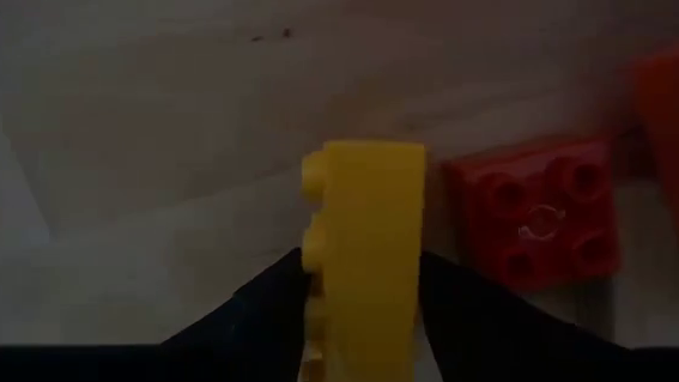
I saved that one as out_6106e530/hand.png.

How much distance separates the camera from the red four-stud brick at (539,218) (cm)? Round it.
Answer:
Maybe 9 centimeters.
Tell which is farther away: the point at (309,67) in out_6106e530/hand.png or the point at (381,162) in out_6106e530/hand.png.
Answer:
It would be the point at (309,67) in out_6106e530/hand.png.
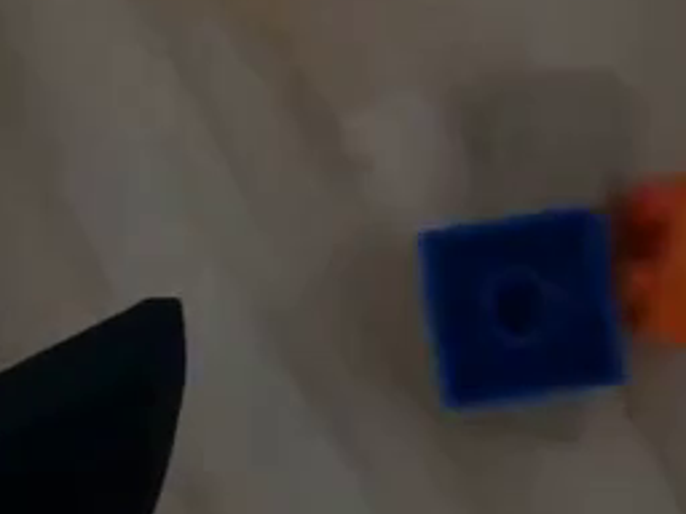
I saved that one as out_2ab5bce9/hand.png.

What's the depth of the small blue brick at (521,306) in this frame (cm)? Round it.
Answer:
16 centimeters from the camera.
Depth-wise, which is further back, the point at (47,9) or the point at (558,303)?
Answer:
Farther: the point at (47,9)
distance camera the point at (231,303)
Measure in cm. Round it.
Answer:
About 20 centimeters.
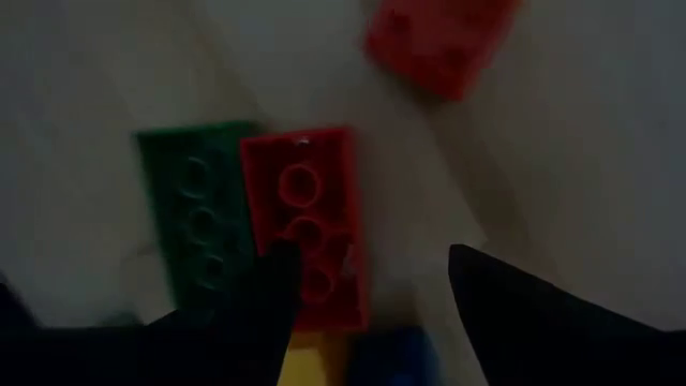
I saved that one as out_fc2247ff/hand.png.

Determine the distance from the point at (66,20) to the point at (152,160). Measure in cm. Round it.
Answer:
That's roughly 6 centimeters.
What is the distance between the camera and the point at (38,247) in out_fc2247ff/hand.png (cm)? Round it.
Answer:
The point at (38,247) in out_fc2247ff/hand.png sits about 15 centimeters away.
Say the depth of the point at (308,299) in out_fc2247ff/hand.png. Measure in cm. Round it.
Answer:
11 centimeters.
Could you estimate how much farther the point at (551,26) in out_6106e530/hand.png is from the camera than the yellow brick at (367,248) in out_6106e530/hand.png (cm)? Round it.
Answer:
2 centimeters farther.
